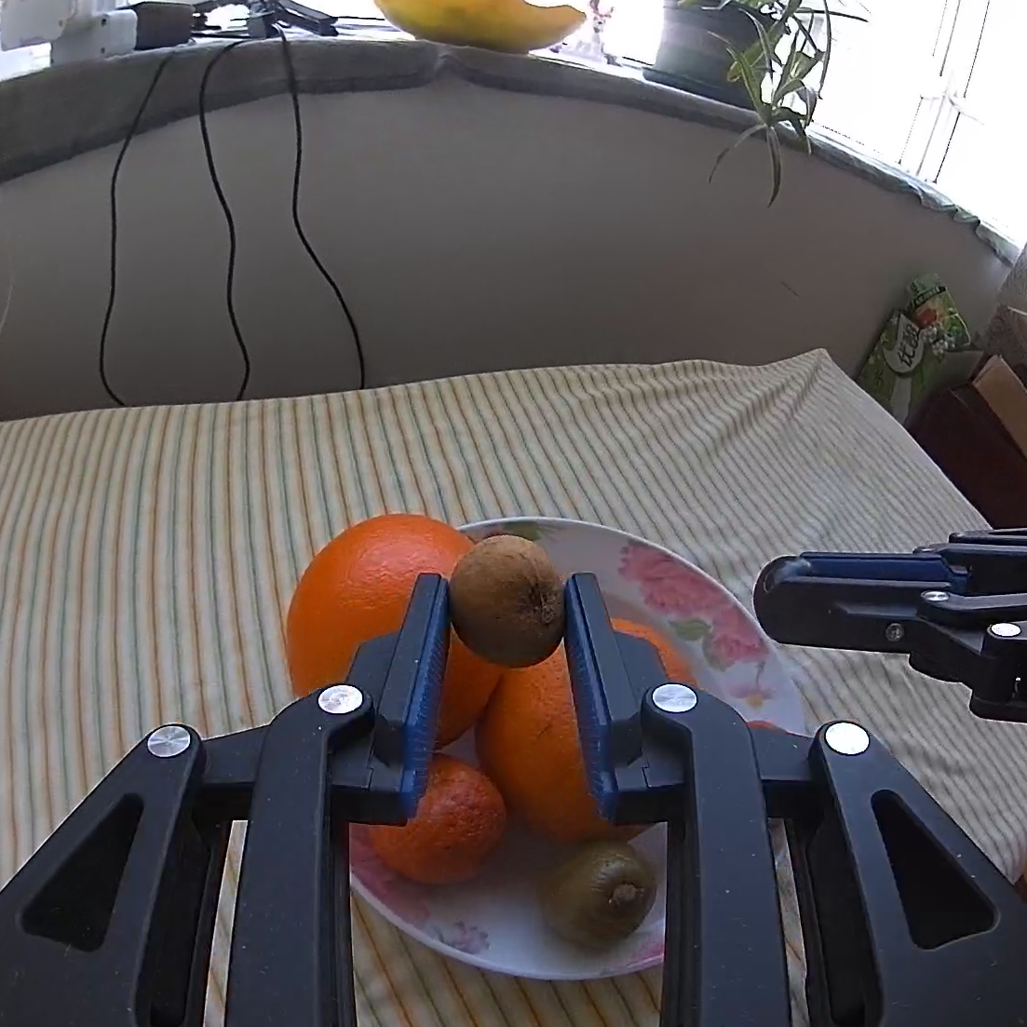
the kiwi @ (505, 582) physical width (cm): 2.3
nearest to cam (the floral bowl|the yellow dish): floral bowl
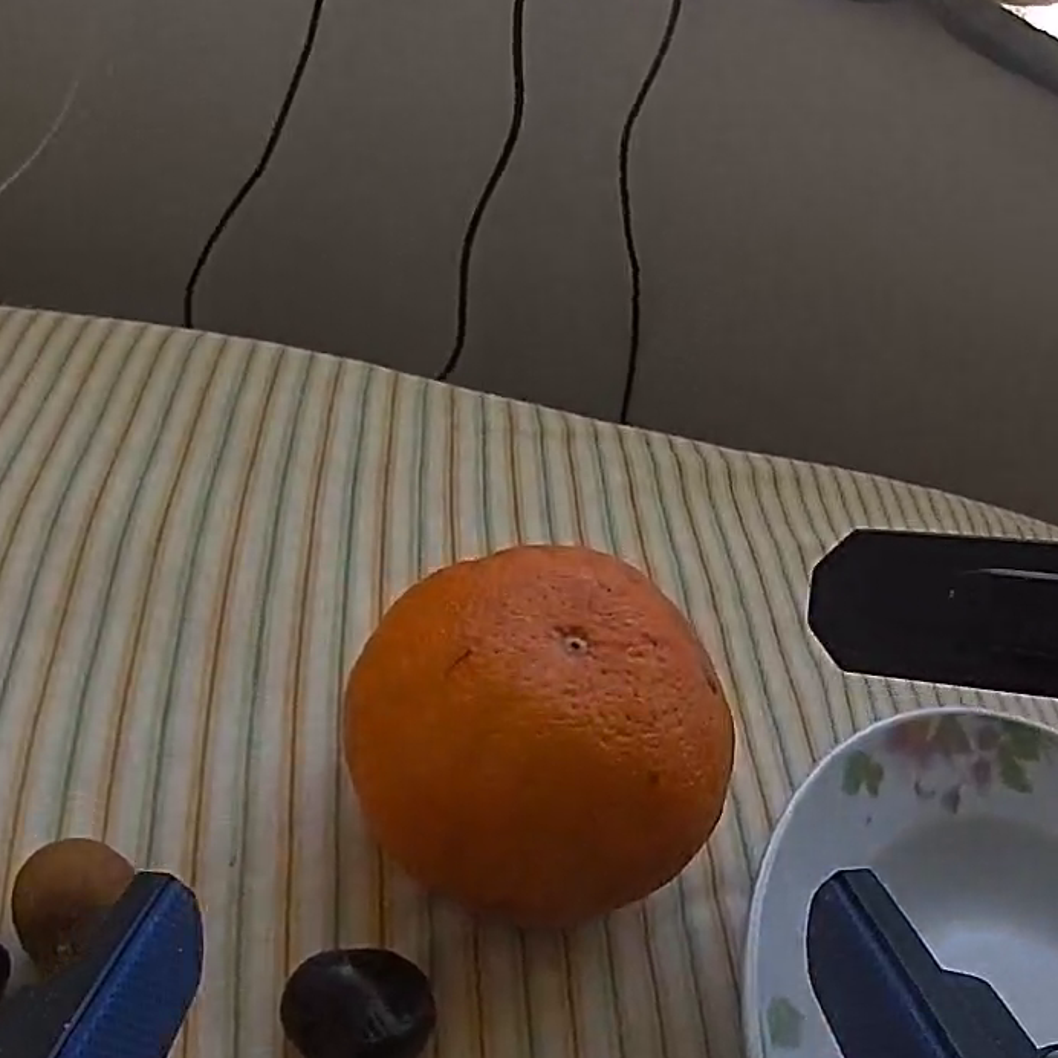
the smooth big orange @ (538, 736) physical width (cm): 6.8
